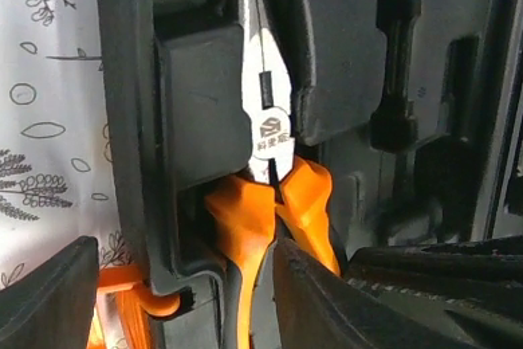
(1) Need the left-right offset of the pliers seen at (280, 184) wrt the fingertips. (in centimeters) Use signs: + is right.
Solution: 2.9
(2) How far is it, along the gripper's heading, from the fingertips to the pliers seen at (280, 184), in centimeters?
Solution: 1.8
